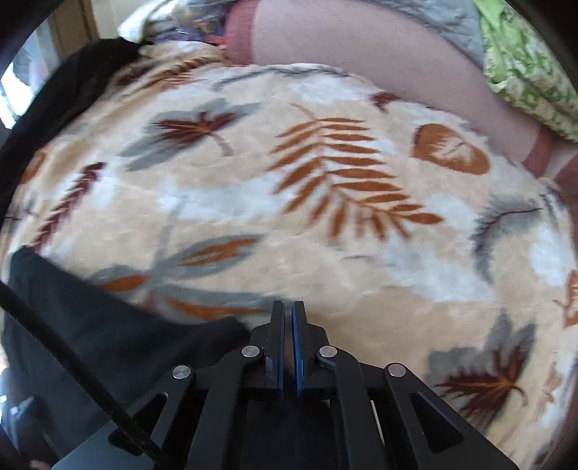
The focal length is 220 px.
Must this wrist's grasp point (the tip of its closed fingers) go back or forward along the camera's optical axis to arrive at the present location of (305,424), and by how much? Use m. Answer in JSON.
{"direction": "back", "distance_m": 0.041}

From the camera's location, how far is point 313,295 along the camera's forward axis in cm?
13.2

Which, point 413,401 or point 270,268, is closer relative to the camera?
point 413,401

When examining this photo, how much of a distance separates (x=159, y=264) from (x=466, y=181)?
30.9 centimetres

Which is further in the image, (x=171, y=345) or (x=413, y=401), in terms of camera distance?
(x=171, y=345)

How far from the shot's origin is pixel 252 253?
0.470ft

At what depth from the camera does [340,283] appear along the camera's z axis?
0.134 meters

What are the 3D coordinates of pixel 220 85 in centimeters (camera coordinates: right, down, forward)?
(-9.7, -24.6, 25.7)

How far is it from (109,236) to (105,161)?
12.2 cm

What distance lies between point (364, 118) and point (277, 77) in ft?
0.508

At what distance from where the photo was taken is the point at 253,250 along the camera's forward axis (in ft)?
0.474

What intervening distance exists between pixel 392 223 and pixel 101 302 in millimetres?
216

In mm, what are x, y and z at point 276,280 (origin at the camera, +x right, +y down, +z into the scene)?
(-5, 19, 136)

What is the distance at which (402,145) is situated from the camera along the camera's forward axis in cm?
19.3

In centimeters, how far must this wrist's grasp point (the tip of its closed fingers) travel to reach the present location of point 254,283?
2.6

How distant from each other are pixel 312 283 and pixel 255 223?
0.185ft

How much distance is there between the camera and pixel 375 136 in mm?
195

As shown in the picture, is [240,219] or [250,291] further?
[240,219]

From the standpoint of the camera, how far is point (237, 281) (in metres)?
0.136

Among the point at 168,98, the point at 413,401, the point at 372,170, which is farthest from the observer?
the point at 168,98

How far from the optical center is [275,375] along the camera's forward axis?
0.226ft

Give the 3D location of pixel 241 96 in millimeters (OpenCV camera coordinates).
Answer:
(-56, -196, 232)

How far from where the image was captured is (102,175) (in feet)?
0.578

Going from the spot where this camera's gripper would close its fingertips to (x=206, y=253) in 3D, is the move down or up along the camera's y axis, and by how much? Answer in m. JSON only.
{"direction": "up", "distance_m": 0.033}

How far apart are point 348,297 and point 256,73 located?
1.159 ft

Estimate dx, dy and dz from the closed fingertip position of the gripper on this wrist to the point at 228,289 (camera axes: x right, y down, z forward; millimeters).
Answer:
(-36, -12, 5)

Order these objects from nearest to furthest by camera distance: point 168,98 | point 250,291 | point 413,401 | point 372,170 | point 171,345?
1. point 413,401
2. point 171,345
3. point 250,291
4. point 372,170
5. point 168,98
